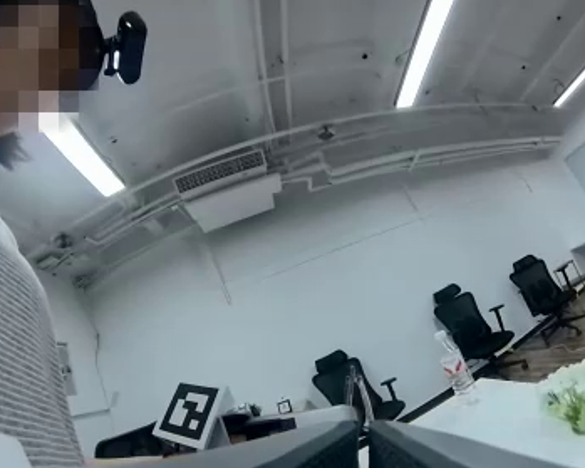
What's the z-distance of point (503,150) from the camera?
~302.5 centimetres
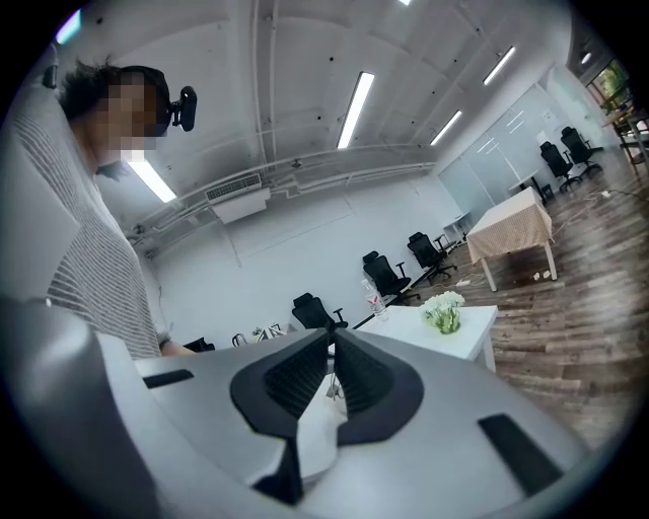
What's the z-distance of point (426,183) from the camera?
~405.8 centimetres
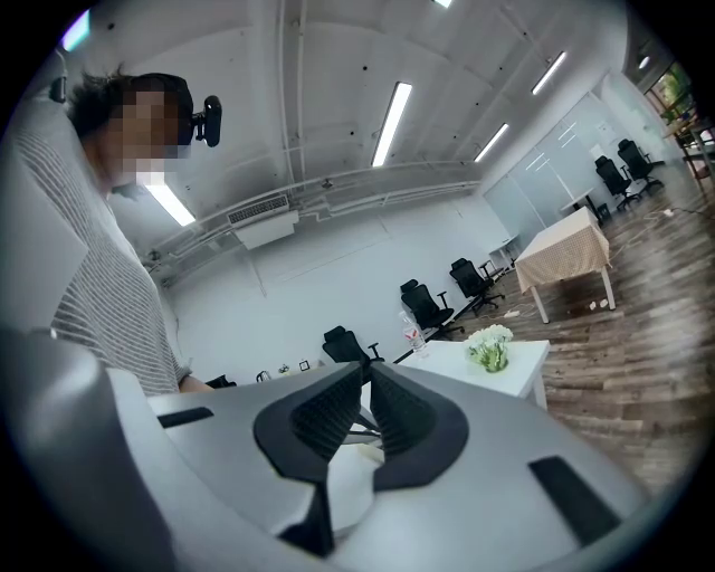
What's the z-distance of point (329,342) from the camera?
~234.0 centimetres
